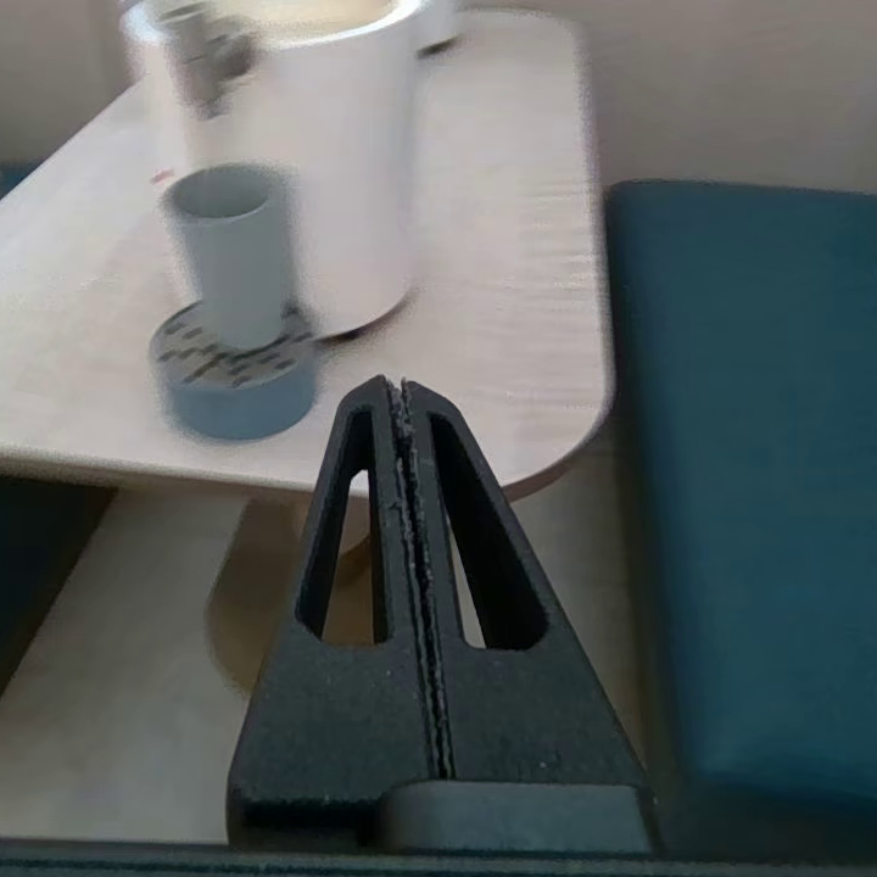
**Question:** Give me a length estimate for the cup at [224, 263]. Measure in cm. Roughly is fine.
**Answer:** 13

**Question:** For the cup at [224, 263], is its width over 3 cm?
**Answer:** Yes.

